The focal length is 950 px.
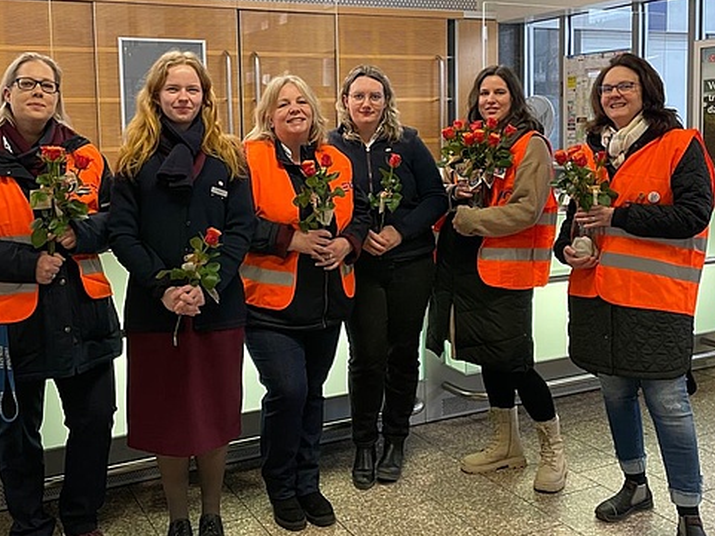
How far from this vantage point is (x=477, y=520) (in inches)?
135

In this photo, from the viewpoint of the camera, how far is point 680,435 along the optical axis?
3.05 meters

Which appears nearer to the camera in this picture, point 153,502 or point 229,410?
point 229,410

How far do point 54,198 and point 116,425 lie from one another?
1.27 m

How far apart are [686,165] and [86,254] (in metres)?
1.88

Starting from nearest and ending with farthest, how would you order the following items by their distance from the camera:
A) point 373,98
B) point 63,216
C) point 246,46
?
point 63,216 → point 373,98 → point 246,46

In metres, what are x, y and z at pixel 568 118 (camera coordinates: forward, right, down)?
(7.35, 1.63, -1.16)

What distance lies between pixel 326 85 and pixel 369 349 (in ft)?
11.5

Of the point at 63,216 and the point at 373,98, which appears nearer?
the point at 63,216

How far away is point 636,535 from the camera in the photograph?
10.8ft

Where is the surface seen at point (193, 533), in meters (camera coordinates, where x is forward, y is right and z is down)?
(3.30, -0.56, 0.92)

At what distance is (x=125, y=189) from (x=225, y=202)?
1.02 feet

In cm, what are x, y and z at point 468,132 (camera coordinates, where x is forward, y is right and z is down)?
(342, 40, -49)

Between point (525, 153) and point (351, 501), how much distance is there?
1.45 m

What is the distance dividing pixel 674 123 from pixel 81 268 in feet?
6.31

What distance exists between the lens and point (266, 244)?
3.17m

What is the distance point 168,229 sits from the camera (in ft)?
9.55

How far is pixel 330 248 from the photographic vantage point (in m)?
3.25

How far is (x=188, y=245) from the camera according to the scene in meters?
2.93

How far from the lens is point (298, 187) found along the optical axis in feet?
10.7

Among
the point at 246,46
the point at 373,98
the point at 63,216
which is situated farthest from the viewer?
the point at 246,46

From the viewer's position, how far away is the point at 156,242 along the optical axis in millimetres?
2910

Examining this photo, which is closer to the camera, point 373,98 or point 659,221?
point 659,221
